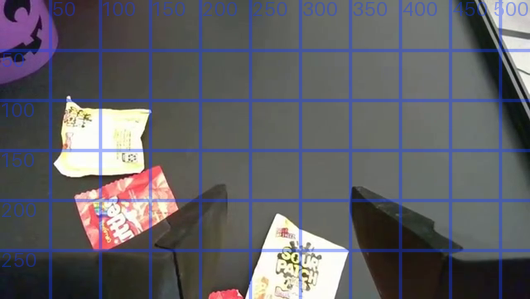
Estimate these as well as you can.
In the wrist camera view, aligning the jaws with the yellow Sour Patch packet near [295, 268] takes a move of 1.4 cm right and 12.0 cm down.
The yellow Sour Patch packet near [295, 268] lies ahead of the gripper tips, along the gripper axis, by 8.6 cm.
